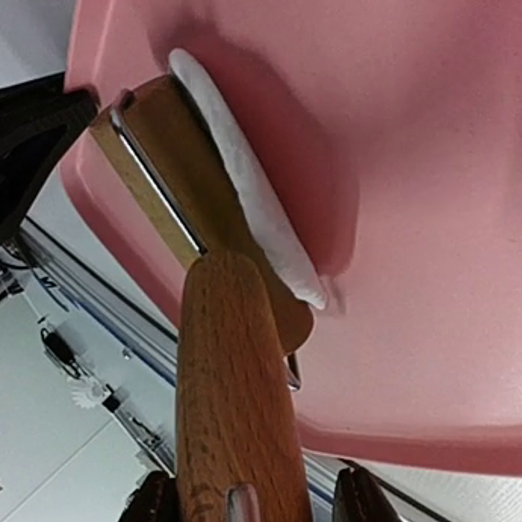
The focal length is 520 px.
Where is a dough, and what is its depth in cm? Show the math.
Pixel: (247, 188)
Edge pixels: (178, 48), (312, 308)
Span in the image = sqrt((312 - 178)^2 + (308 - 48)^2) = 292 px
Real span: about 9.0 cm
Distance from the camera = focal length * real span / span in the image = 520 * 9.0 / 292 = 16.0 cm
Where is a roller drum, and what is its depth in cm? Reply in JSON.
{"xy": [159, 165], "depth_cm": 14.6}
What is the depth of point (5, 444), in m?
1.56
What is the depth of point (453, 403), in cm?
17.8
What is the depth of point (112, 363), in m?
0.63
